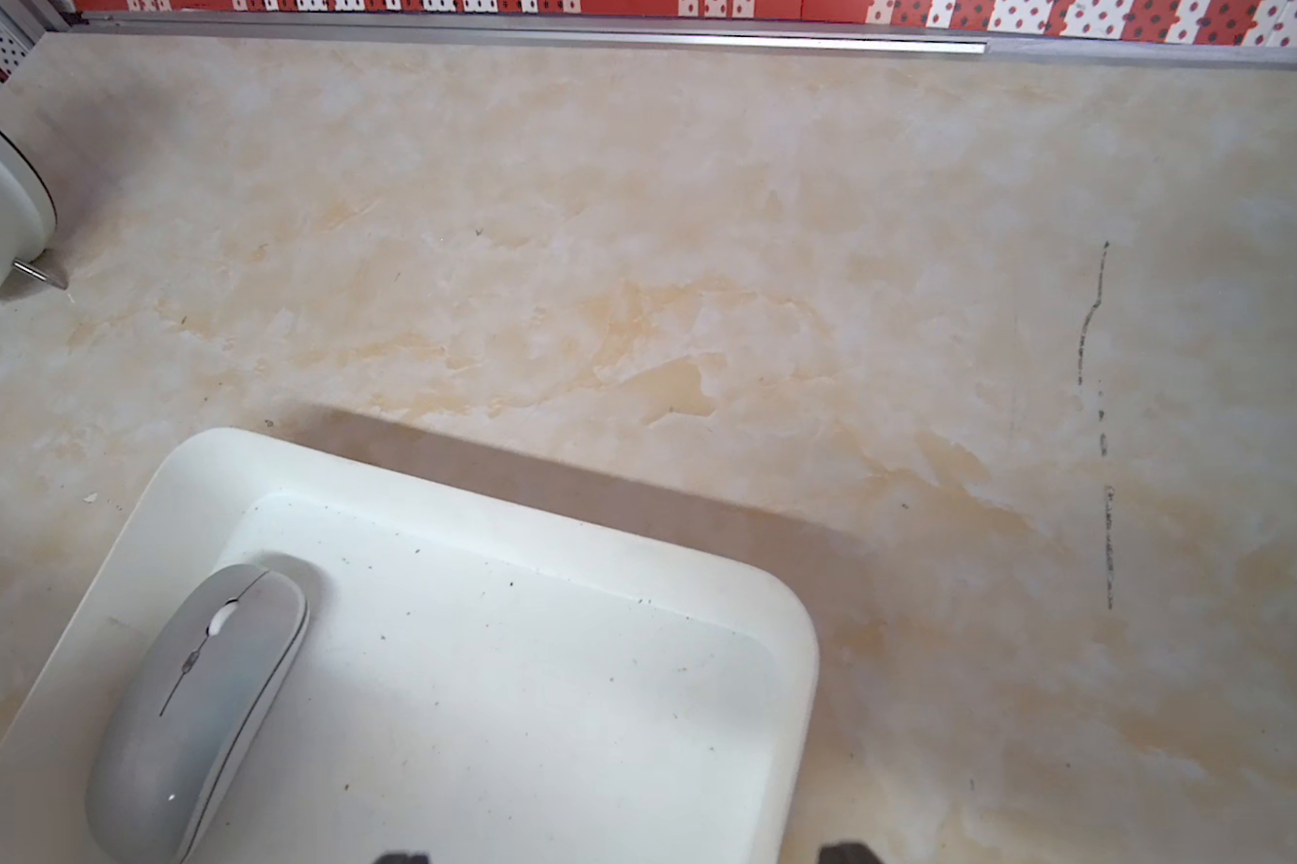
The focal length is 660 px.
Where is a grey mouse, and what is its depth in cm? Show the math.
Pixel: (199, 713)
Edge pixels: (131, 682), (248, 743)
Size in the image = sqrt((248 - 131)**2 + (743 - 682)**2) = 132 px
True size ~ 5.3 cm
Depth = focal length * true size / size in the image = 660 * 5.3 / 132 = 26.5 cm
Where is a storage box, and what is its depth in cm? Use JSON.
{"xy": [584, 763], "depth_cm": 23.4}
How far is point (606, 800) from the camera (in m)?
0.23
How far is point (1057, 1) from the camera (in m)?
0.33
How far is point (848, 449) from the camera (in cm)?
26.0
